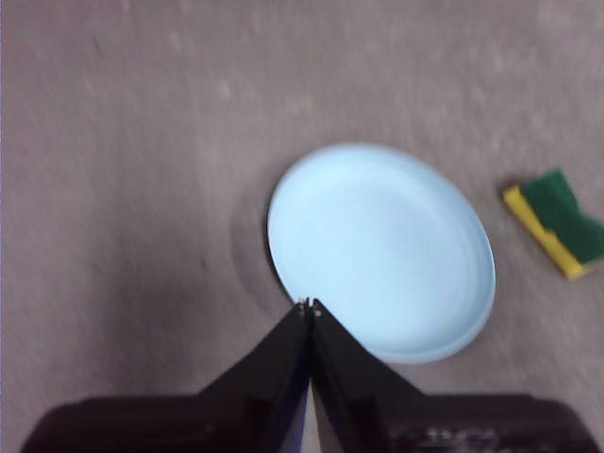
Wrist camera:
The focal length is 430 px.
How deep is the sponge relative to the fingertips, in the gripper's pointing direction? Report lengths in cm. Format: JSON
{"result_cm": 28.9}
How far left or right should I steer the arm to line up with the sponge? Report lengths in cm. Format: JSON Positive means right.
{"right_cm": 23.0}
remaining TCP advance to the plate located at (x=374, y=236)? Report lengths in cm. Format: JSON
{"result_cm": 24.3}
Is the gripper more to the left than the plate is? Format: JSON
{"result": true}
